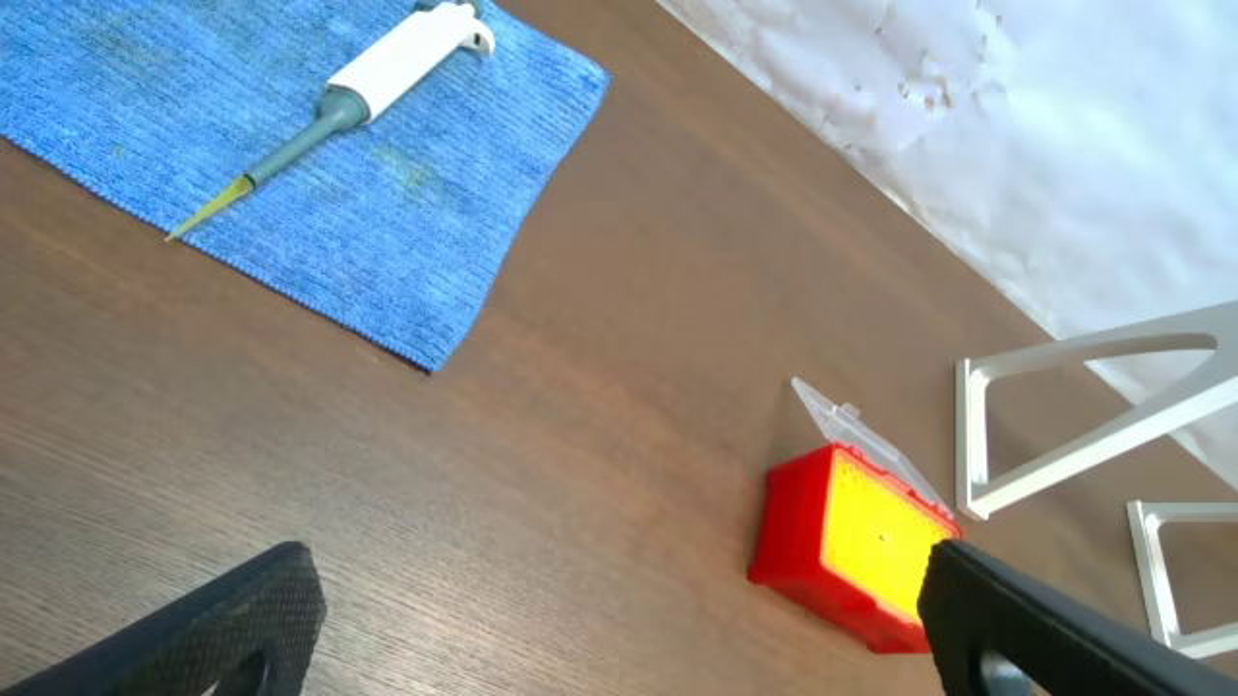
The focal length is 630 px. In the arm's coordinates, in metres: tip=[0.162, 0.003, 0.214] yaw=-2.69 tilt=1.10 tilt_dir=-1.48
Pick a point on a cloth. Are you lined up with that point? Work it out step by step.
Cloth: pixel (157, 89)
Spot straight below the gripper: (334, 648)
Offset right in the picture ~ -0.149 m
Offset up in the picture ~ 0.248 m
Picture right, in the arm's axes = (cos(yaw), sin(yaw)) = (cos(-2.69), sin(-2.69)) = (-0.900, -0.436)
Picture up, in the arm's axes = (-sin(yaw), cos(yaw)) = (0.436, -0.900)
Move = offset right * picture right + offset up * picture up = -0.149 * (-0.900, -0.436) + 0.248 * (0.436, -0.900) = (0.242, -0.158) m
Target = tip + move = (0.162, 0.003) + (0.242, -0.158) = (0.404, -0.155) m
Length of the move = sqrt(0.242**2 + (-0.158)**2) = 0.289 m
Lined up (within 0.02 m)? 0.289 >= 0.02, so no
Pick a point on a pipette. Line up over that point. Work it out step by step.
Pipette: pixel (445, 28)
Spot straight below the gripper: (334, 648)
Offset right in the picture ~ -0.025 m (measured parallel to the ground, though from here the point appears right of the landing spot)
Offset up in the picture ~ 0.369 m
Picture right, in the arm's axes = (cos(yaw), sin(yaw)) = (cos(-2.69), sin(-2.69)) = (-0.900, -0.436)
Picture up, in the arm's axes = (-sin(yaw), cos(yaw)) = (0.436, -0.900)
Move = offset right * picture right + offset up * picture up = -0.025 * (-0.900, -0.436) + 0.369 * (0.436, -0.900) = (0.183, -0.321) m
Target = tip + move = (0.162, 0.003) + (0.183, -0.321) = (0.345, -0.318) m
Length of the move = sqrt(0.183**2 + (-0.321)**2) = 0.369 m
Lined up before the move (within 0.02 m)? 0.369 >= 0.02, so no
